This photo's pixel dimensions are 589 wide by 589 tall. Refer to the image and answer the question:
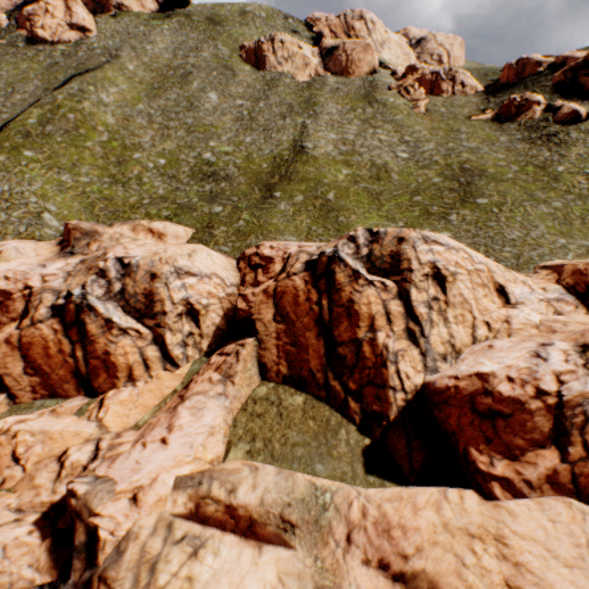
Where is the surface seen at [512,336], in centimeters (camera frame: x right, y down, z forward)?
(1289, 245, 2451)

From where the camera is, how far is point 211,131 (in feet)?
194

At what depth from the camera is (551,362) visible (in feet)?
63.0

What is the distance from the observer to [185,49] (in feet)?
255

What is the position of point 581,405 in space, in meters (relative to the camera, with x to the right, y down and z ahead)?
(12.17, 4.68, 17.51)

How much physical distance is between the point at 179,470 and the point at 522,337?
1967 centimetres

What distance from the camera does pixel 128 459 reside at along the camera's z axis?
20834 millimetres

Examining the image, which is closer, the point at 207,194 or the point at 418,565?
the point at 418,565

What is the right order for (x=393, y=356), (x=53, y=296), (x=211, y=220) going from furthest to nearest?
(x=211, y=220) → (x=53, y=296) → (x=393, y=356)

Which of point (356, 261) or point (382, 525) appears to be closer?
point (382, 525)

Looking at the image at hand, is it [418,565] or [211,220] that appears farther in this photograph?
[211,220]

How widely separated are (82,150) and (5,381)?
3613cm

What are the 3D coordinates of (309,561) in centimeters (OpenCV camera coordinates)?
(64, 1070, 1721)

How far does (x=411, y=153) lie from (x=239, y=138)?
23.0m

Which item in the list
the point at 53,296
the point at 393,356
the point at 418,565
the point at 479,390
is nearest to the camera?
the point at 418,565

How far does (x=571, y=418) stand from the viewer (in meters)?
17.6

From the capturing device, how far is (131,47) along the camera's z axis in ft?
252

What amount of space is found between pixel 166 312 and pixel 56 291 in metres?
7.15

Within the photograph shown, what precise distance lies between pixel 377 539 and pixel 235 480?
20.8 feet

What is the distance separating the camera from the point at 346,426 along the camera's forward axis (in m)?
22.7

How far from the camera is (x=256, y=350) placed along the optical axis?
26.7m

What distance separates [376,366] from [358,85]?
5882 centimetres

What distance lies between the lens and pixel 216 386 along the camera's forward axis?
2485 centimetres
